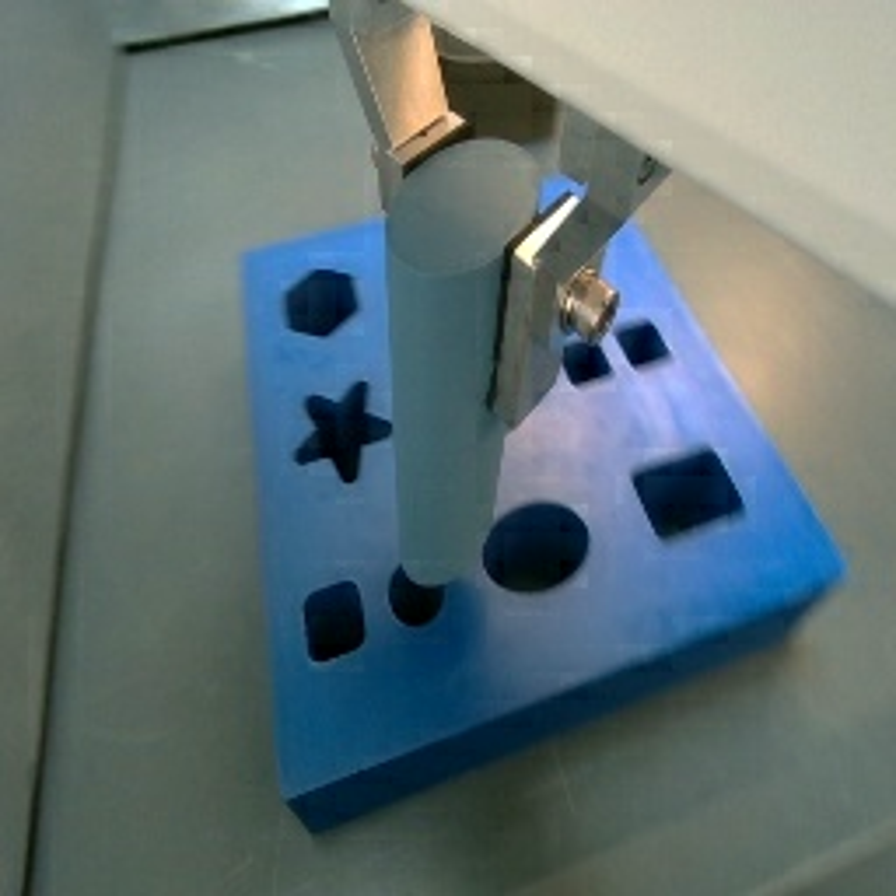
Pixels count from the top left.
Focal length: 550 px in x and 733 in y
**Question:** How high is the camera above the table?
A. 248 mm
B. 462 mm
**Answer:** A.

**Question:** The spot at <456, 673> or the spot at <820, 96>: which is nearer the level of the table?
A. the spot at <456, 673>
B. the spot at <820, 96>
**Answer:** A.

